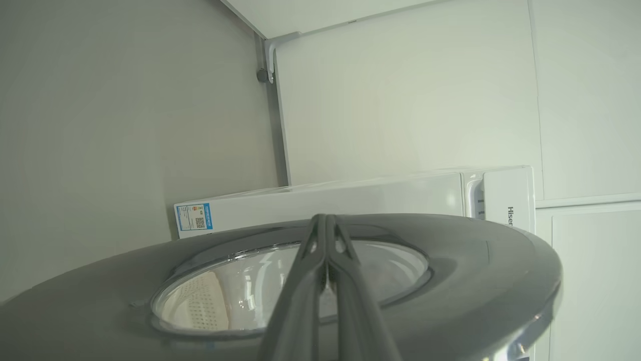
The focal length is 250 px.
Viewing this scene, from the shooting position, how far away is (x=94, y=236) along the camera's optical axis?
44.5cm

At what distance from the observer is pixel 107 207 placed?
1.564ft

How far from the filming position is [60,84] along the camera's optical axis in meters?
0.41

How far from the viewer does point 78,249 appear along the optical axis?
0.42 m

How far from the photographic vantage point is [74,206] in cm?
41.8

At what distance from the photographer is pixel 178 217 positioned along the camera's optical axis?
0.61 metres

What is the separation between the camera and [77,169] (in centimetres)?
42.7

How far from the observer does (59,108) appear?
0.41 meters

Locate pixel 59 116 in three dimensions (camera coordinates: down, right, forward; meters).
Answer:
(-0.137, -0.476, 0.405)

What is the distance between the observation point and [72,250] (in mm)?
407
